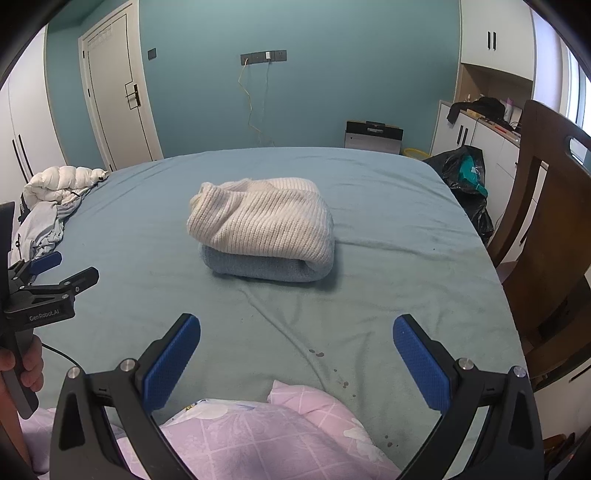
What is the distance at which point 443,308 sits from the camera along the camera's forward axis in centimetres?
27.9

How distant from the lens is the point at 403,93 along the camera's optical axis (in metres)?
1.356

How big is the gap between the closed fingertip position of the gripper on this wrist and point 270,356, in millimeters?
158

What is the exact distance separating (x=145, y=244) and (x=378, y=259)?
0.432m

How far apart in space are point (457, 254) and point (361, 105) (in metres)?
1.557

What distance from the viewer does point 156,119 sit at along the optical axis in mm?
1446

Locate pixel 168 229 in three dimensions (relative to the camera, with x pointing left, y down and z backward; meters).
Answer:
(0.264, -0.028, -0.399)

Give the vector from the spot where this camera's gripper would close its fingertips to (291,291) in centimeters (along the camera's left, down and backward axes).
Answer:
(1.3, 3.0, -17.8)

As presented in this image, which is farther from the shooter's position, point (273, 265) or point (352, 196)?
point (352, 196)

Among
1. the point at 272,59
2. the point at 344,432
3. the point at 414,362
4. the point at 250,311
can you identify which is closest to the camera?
the point at 414,362

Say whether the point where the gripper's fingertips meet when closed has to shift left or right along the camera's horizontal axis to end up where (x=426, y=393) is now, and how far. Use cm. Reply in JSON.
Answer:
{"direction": "right", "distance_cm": 5.1}

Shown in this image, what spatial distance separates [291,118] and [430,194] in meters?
1.428

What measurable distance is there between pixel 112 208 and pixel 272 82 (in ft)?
4.696

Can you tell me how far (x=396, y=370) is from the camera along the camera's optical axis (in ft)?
0.742

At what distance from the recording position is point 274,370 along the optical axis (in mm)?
234

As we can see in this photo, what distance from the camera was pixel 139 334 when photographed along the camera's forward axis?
0.824 feet

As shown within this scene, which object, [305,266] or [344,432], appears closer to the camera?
[344,432]

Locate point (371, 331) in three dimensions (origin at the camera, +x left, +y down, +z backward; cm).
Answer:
(-9.1, 11.3, -26.5)

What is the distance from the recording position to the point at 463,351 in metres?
0.229

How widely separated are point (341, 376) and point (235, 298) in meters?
0.174

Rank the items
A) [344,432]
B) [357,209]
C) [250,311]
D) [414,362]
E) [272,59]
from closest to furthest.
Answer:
[414,362]
[344,432]
[250,311]
[357,209]
[272,59]

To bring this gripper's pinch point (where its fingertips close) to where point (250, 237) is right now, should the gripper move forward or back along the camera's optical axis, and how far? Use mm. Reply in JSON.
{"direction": "forward", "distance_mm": 129}

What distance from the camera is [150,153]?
5.474 feet

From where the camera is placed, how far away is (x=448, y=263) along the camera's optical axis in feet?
1.094

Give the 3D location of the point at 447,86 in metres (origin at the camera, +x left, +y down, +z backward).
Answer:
(-1.213, -1.296, -1.224)

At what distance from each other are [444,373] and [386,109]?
1895 mm

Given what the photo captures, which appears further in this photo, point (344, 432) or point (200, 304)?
point (200, 304)
